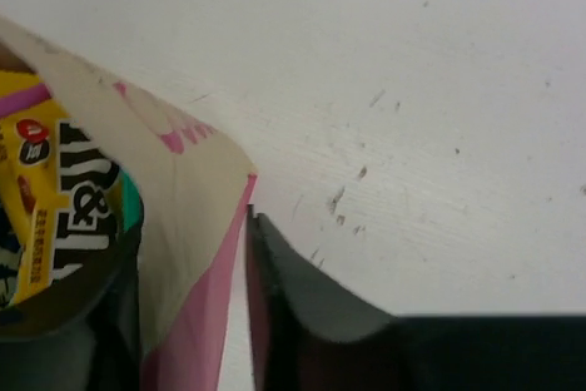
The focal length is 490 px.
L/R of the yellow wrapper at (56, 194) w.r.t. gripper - left
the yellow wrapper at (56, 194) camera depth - 173 mm
